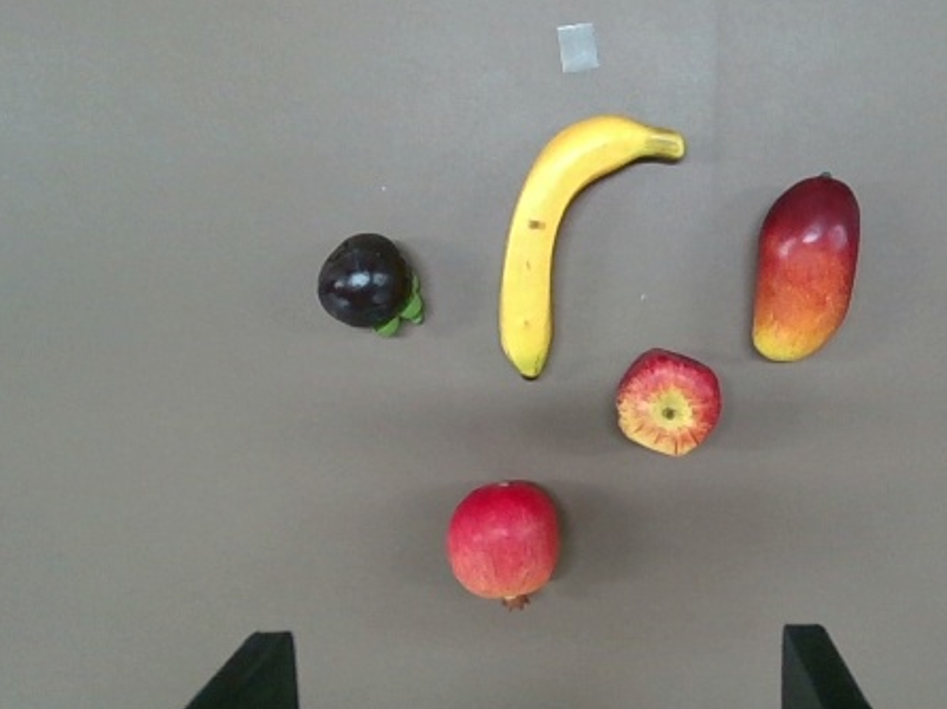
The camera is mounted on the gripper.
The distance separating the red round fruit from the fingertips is 384 millimetres.
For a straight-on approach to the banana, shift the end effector 7 millimetres right and 150 millimetres up.
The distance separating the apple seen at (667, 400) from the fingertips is 361 millimetres.
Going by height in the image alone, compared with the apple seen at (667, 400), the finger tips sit lower.
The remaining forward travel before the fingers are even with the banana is 375 millimetres.
